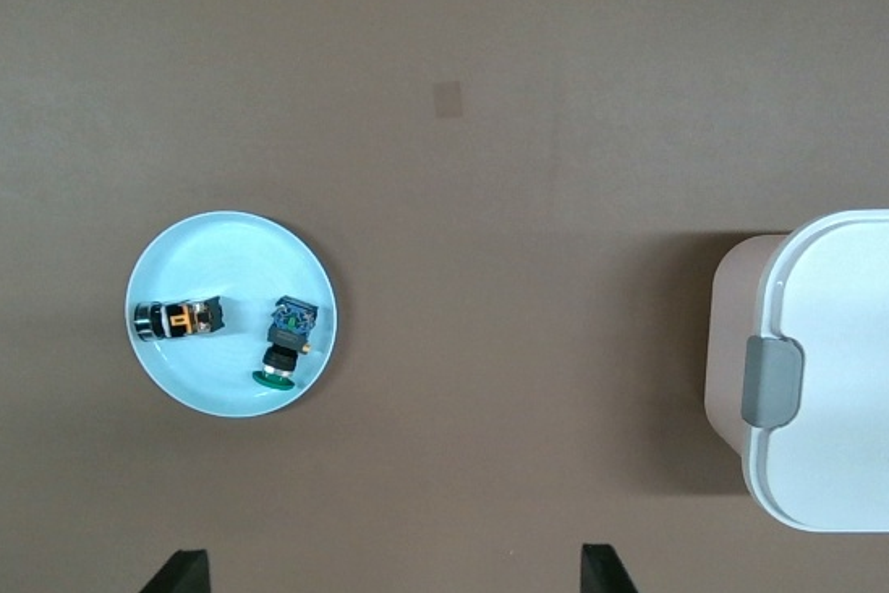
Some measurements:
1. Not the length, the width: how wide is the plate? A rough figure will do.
It's about 7 inches across.
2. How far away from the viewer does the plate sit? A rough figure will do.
Around 22 inches.
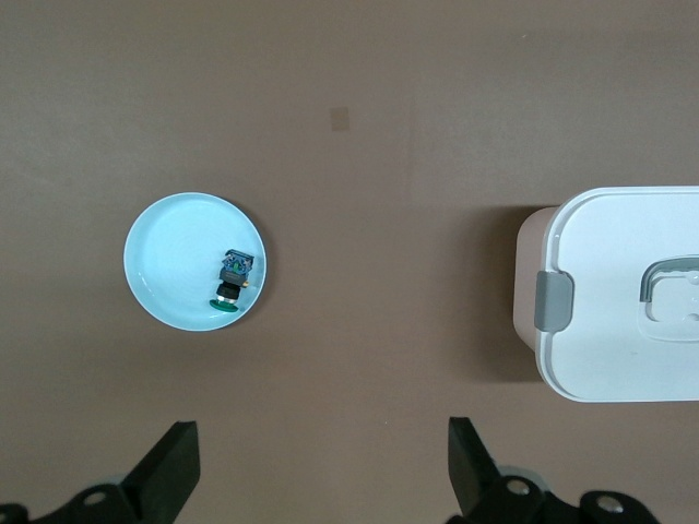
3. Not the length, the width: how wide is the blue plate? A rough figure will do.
It's about 7 inches across.
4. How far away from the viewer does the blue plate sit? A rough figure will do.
Around 22 inches.
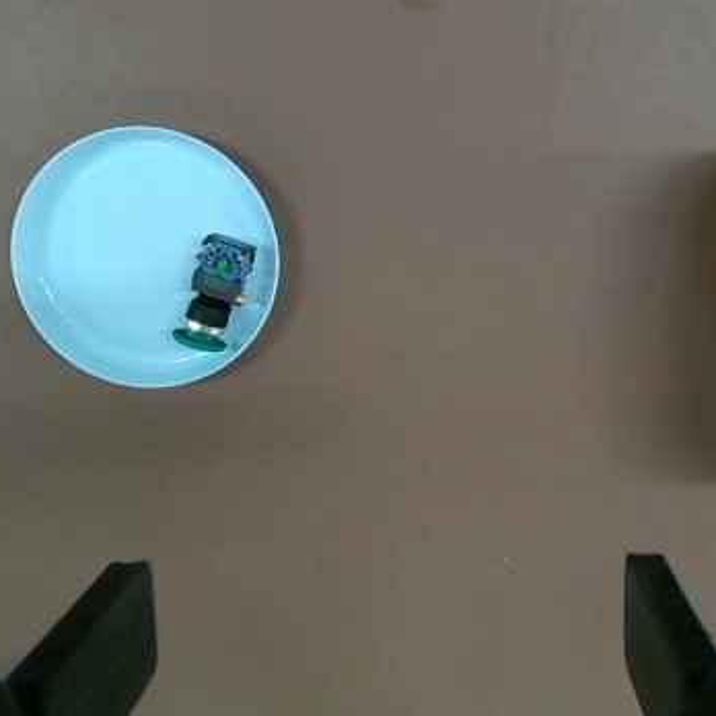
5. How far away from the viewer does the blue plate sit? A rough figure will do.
Around 22 inches.
